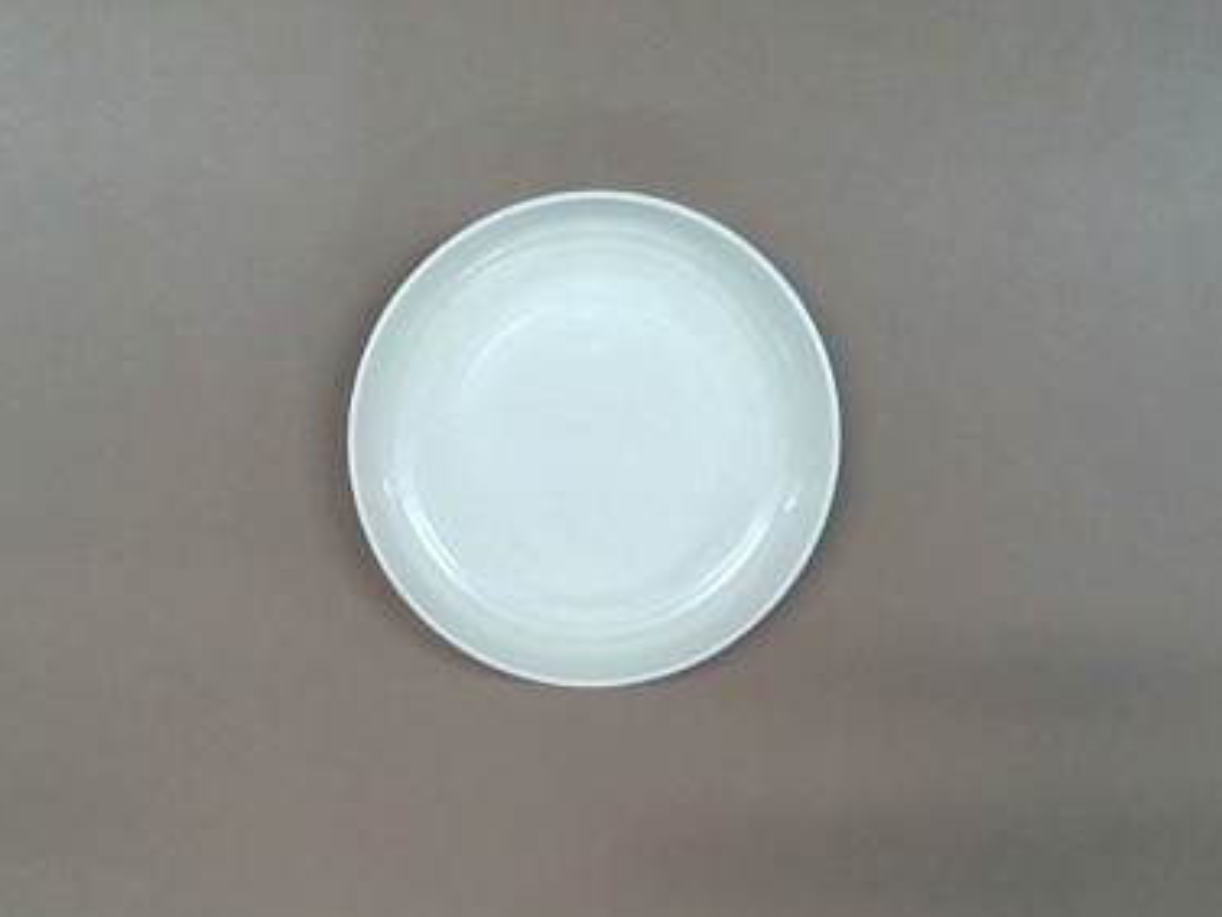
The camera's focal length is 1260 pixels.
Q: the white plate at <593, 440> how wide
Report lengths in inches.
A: 7.7 inches
